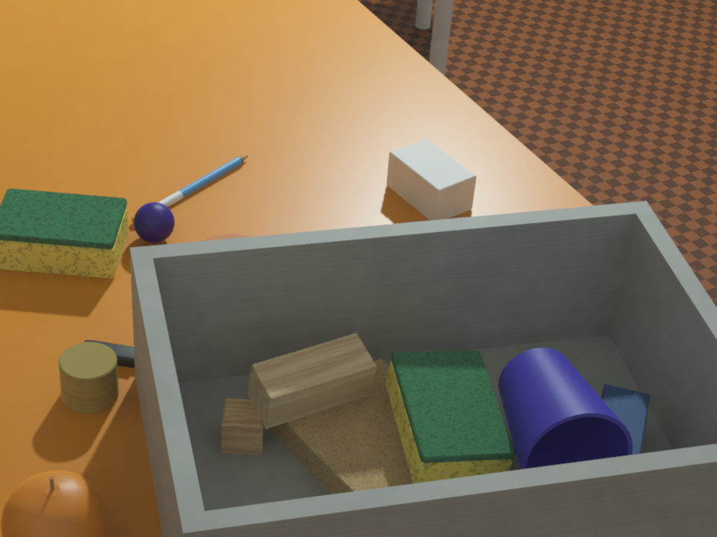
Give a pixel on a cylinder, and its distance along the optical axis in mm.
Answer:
(89, 377), 1016 mm

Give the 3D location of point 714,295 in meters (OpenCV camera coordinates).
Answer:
(0.529, 0.040, 2.166)

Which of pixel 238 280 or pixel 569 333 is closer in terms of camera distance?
pixel 238 280

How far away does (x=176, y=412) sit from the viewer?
34.33 inches

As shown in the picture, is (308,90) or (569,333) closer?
(569,333)

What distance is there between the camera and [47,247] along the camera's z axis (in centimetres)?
113.9

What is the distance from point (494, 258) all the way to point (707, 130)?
1574 millimetres

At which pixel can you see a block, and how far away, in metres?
(311, 380), 0.987 metres

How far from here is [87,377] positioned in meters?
1.016

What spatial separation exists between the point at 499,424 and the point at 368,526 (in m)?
0.169

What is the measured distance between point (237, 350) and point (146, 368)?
120 mm

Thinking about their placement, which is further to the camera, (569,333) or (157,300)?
(569,333)

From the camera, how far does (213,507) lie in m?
0.970

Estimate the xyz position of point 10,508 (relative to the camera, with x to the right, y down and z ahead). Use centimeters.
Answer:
(-21.4, 14.7, 89.6)

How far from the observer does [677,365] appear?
1020 millimetres

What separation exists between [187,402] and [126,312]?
0.115 m

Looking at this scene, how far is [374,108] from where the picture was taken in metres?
1.382

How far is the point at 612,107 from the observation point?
2.572m

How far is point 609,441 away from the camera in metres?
0.963
